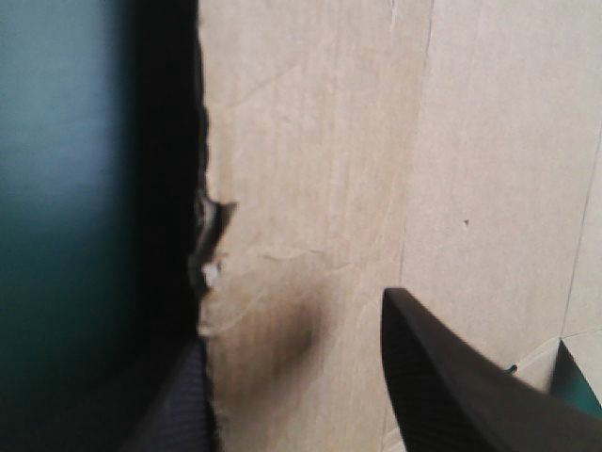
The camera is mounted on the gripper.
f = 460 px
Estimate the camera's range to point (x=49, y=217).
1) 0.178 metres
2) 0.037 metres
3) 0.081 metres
3

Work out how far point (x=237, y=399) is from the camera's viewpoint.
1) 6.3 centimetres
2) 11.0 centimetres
2

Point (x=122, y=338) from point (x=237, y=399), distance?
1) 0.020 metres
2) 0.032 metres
2

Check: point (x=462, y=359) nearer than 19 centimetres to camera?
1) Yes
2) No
1

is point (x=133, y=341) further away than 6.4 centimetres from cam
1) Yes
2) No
1

